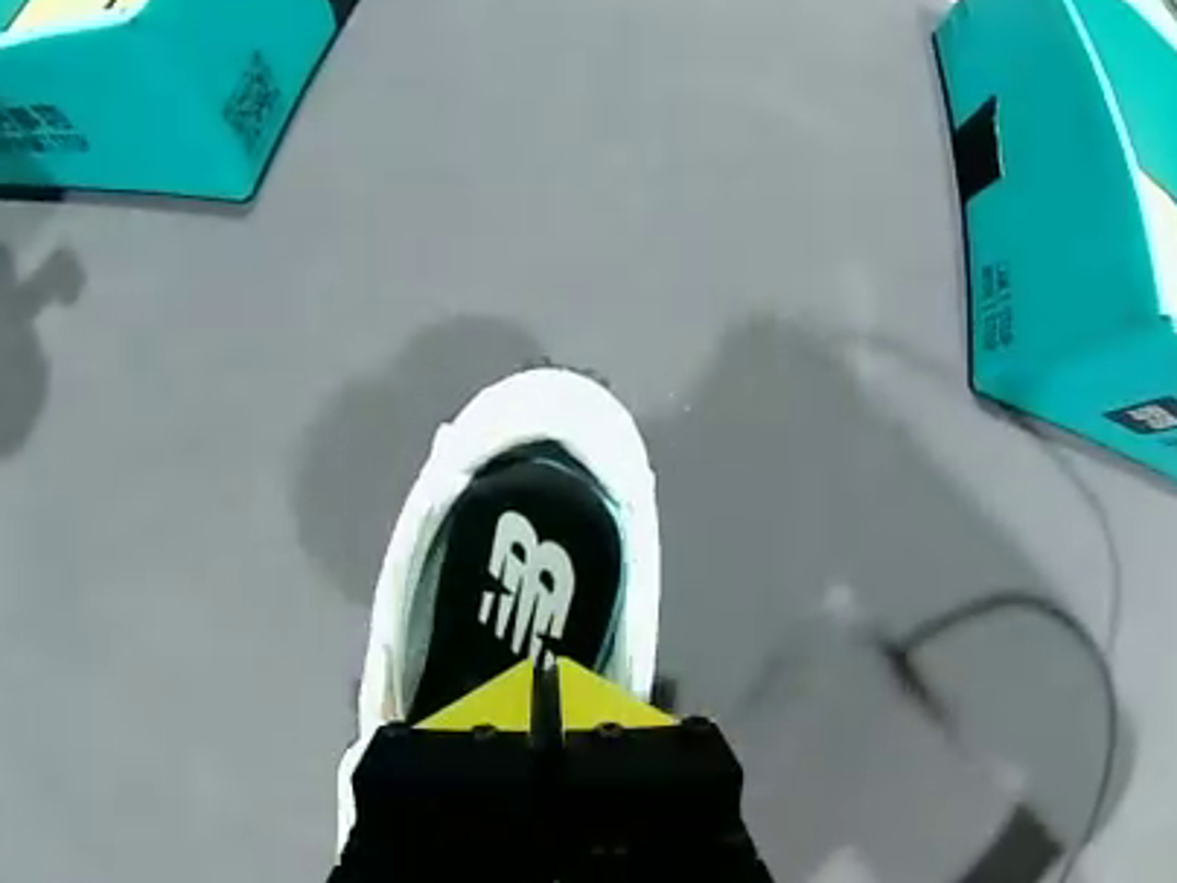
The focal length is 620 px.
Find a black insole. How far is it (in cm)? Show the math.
Position in the image: (528, 578)
Opposite edges: (439, 576), (618, 597)
Span in pixels = √((618 - 439)² + (597 - 576)²) = 180 px
Real span ≈ 5.5 cm
Depth = focal length · real span / span in pixels = 620 · 5.5 / 180 = 18.9 cm
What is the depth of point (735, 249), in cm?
28.7
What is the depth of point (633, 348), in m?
0.276
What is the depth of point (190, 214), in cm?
27.5
